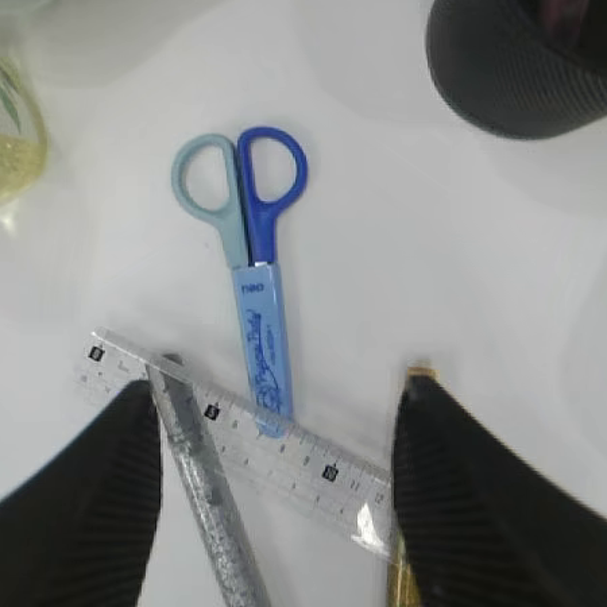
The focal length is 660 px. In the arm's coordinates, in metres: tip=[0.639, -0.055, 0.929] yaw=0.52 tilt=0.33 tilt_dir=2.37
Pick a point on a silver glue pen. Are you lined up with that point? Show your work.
Silver glue pen: at (205, 499)
Spot straight below the gripper: (300, 280)
Gap right in the picture ~ -0.037 m
Gap up in the picture ~ -0.084 m
Picture right, in the arm's axes = (cos(yaw), sin(yaw)) = (cos(0.52), sin(0.52)) = (0.868, 0.497)
Picture up, in the arm's axes = (-sin(yaw), cos(yaw)) = (-0.497, 0.868)
Move = gap right * picture right + gap up * picture up = -0.037 * (0.868, 0.497) + (-0.084) * (-0.497, 0.868) = (0.010, -0.091) m
Goal = tip + move = (0.639, -0.055) + (0.010, -0.091) = (0.649, -0.146) m
Length of the move = sqrt(0.010**2 + (-0.091)**2) = 0.092 m
Lined up (within 0.02 m)? 0.092 >= 0.02, so no
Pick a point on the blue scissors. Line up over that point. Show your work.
Blue scissors: at (252, 258)
Spot straight below the gripper: (300, 280)
Gap right in the picture ~ -0.020 m
Gap up in the picture ~ 0.010 m
Picture right, in the arm's axes = (cos(yaw), sin(yaw)) = (cos(0.52), sin(0.52)) = (0.868, 0.497)
Picture up, in the arm's axes = (-sin(yaw), cos(yaw)) = (-0.497, 0.868)
Move = gap right * picture right + gap up * picture up = -0.020 * (0.868, 0.497) + 0.010 * (-0.497, 0.868) = (-0.022, -0.001) m
Goal = tip + move = (0.639, -0.055) + (-0.022, -0.001) = (0.617, -0.056) m
Length of the move = sqrt((-0.022)**2 + (-0.001)**2) = 0.022 m
Lined up already (within 0.02 m)? 0.022 >= 0.02, so no
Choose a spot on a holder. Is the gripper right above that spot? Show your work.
Holder: at (546, 69)
Spot straight below the gripper: (300, 280)
Gap right in the picture ~ 0.068 m
Gap up in the picture ~ 0.069 m
Picture right, in the arm's axes = (cos(yaw), sin(yaw)) = (cos(0.52), sin(0.52)) = (0.868, 0.497)
Picture up, in the arm's axes = (-sin(yaw), cos(yaw)) = (-0.497, 0.868)
Move = gap right * picture right + gap up * picture up = 0.068 * (0.868, 0.497) + 0.069 * (-0.497, 0.868) = (0.025, 0.094) m
Goal = tip + move = (0.639, -0.055) + (0.025, 0.094) = (0.664, 0.039) m
Length of the move = sqrt(0.025**2 + 0.094**2) = 0.097 m
Lined up (within 0.02 m)? 0.097 >= 0.02, so no
